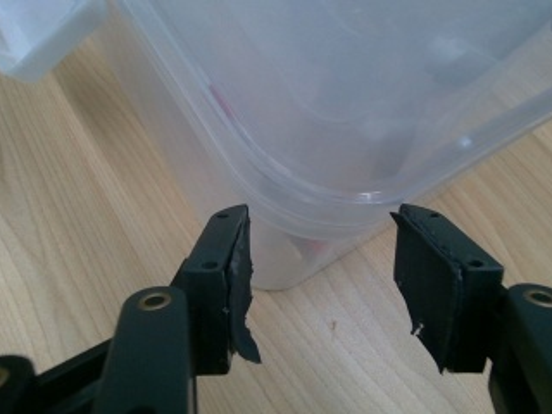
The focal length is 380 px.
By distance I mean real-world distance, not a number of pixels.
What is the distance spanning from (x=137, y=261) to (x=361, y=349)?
0.398 feet

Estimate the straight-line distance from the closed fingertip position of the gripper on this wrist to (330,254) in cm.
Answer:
8.9

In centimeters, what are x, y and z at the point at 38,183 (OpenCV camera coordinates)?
(-12.1, -1.2, 19.6)

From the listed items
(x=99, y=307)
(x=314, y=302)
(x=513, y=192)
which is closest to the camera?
(x=99, y=307)

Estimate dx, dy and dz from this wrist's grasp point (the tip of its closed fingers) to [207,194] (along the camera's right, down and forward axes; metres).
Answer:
(-0.049, -0.013, 0.086)

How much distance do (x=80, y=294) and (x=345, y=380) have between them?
13.3cm

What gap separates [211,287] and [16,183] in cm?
17.3

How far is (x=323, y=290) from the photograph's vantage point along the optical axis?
20.0 centimetres

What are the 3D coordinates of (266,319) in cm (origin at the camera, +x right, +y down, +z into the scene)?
(-0.5, 5.6, 18.8)

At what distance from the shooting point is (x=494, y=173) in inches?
10.32

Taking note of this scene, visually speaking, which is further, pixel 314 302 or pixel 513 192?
pixel 513 192

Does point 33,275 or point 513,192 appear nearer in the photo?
point 33,275

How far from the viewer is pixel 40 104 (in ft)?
0.711

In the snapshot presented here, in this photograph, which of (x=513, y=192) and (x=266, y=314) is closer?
(x=266, y=314)

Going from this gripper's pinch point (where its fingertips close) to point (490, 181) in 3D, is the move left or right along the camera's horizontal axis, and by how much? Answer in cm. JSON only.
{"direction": "right", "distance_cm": 13.8}

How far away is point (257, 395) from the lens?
0.172m

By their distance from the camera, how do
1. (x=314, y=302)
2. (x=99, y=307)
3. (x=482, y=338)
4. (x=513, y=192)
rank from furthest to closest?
1. (x=513, y=192)
2. (x=314, y=302)
3. (x=99, y=307)
4. (x=482, y=338)

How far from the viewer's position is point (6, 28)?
16.1 centimetres

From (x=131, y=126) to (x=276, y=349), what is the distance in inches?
5.84

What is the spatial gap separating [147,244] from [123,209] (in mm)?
23

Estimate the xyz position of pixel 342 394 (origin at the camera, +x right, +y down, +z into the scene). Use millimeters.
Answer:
(32, 90, 179)

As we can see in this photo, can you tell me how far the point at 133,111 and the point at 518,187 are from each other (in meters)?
0.265

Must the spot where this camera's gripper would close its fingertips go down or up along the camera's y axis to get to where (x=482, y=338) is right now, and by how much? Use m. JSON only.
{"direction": "down", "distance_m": 0.019}

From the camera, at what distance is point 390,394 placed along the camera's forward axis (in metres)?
0.183

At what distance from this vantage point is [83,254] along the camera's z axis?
18.5 centimetres

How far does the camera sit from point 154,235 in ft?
0.641

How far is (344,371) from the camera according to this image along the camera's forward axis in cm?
18.3
